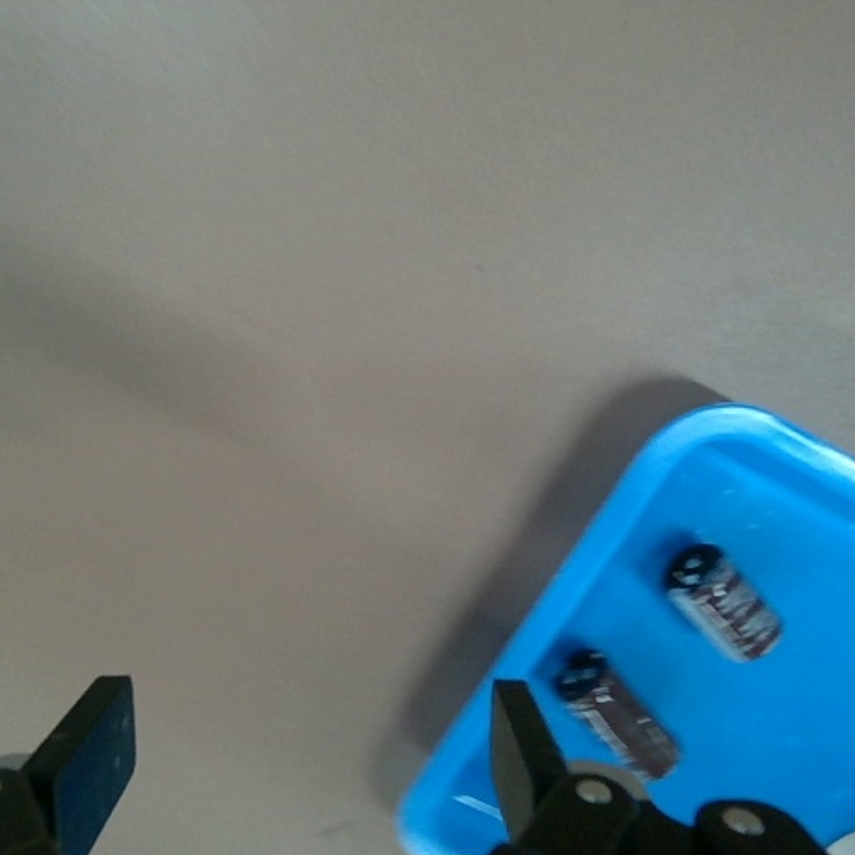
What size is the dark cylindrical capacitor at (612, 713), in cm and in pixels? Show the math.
True size ≈ 6.8 cm
Opposite edges: (569, 660), (663, 775)
Apparent size = √((663 − 569)² + (775 − 660)²) = 149 px
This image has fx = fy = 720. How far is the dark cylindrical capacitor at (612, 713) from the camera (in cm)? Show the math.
Depth = focal length × true size ÷ apparent size = 720 × 6.8 ÷ 149 = 32.9 cm
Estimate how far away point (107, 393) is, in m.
0.312
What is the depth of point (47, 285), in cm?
29.8
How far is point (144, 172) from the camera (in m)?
0.283
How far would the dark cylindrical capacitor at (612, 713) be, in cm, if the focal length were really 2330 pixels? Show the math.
Depth = focal length × true size ÷ apparent size = 2330 × 6.8 ÷ 149 = 106.3 cm
